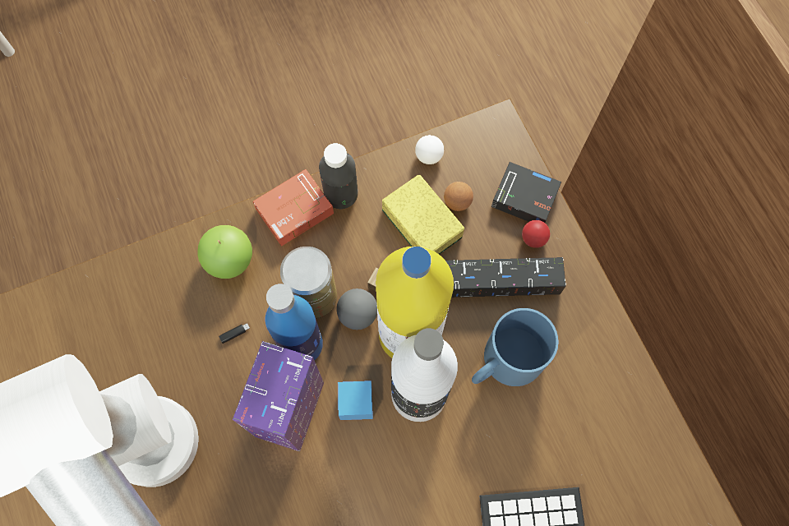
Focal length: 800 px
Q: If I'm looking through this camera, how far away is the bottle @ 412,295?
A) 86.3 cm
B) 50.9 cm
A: A
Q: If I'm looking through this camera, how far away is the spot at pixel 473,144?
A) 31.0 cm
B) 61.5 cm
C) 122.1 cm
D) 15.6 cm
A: C
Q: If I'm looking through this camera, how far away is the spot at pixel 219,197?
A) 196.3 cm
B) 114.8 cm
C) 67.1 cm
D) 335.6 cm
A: A
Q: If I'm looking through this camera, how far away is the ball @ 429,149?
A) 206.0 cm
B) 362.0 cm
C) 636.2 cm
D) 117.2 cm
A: D
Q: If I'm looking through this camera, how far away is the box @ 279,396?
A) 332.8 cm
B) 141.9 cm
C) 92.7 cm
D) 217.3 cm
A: C
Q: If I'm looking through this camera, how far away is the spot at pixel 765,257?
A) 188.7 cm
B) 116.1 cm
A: B
